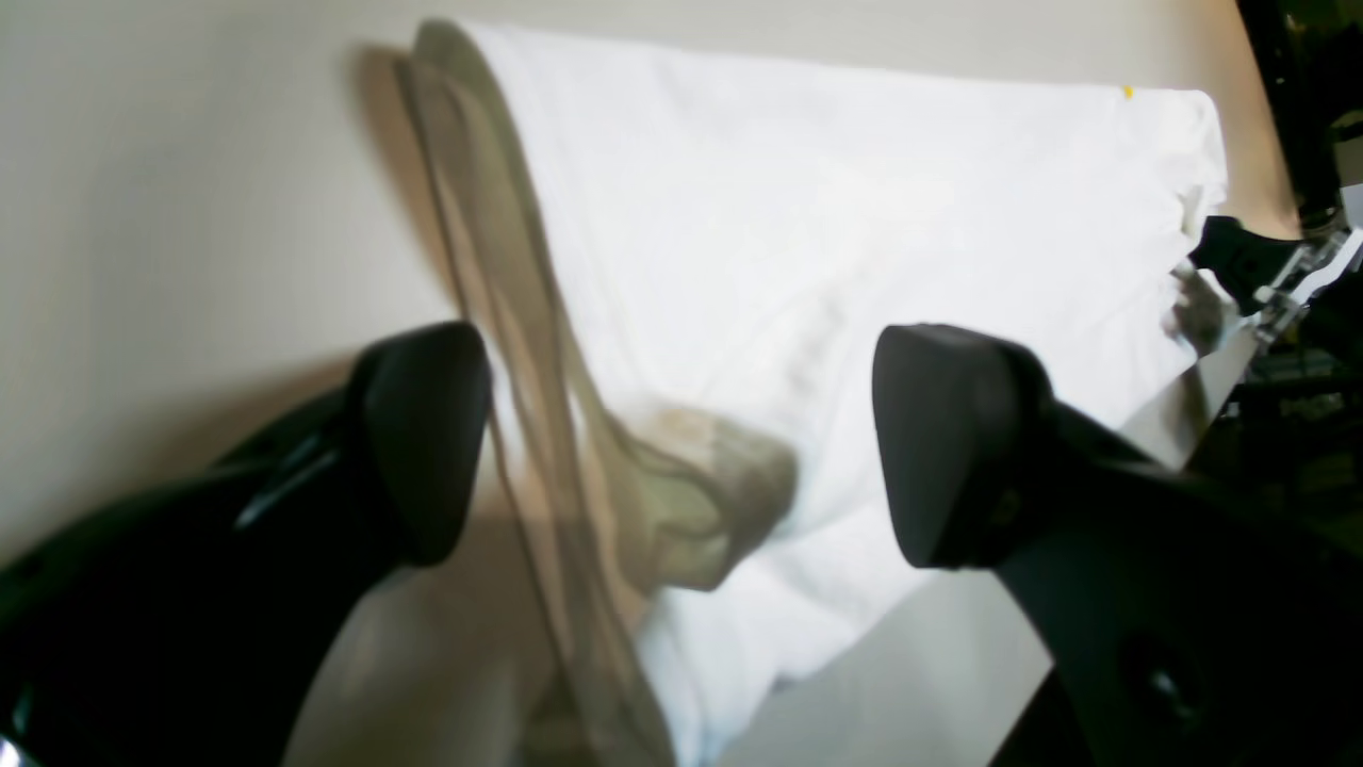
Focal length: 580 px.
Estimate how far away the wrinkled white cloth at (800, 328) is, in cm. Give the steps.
True size ≈ 20.3 cm
Opposite edges: (766, 695), (825, 66)
Apparent size = √((825 - 766)² + (695 - 66)²) = 632 px
Distance from the camera = focal length × true size / apparent size = 580 × 20.3 / 632 = 18.6 cm
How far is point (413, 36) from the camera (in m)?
0.12
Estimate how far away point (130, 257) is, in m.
0.10
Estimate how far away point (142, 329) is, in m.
0.10
